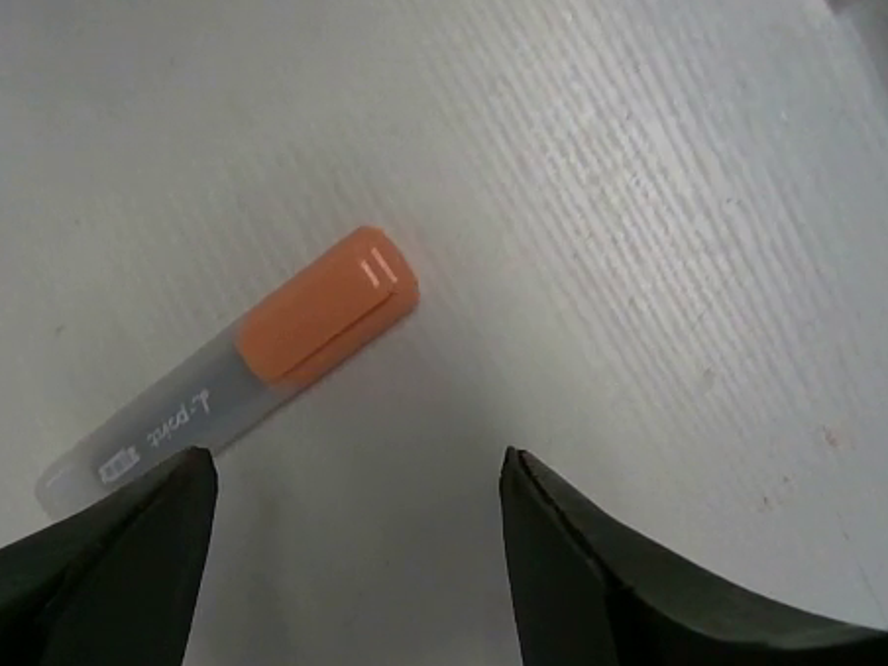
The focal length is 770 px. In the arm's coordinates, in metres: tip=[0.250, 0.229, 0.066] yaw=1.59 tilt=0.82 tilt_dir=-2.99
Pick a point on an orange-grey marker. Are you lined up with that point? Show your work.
Orange-grey marker: pixel (356, 291)
Going straight down, the gripper lands at: (394, 430)
Gap right in the image ≈ -0.007 m
Gap up in the image ≈ 0.035 m
Image right, in the arm's axes = (cos(yaw), sin(yaw)) = (cos(1.59), sin(1.59)) = (-0.019, 1.000)
Image up, in the arm's axes = (-sin(yaw), cos(yaw)) = (-1.000, -0.019)
Move = gap right × image right + gap up × image up = -0.007 × (-0.019, 1.000) + 0.035 × (-1.000, -0.019) = (-0.035, -0.008) m
Goal = tip + move = (0.250, 0.229) + (-0.035, -0.008) = (0.215, 0.221) m
Distance to move = √((-0.035)² + (-0.008)²) = 0.036 m
Lined up (within 0.02 m)? 0.036 ≥ 0.02, so no
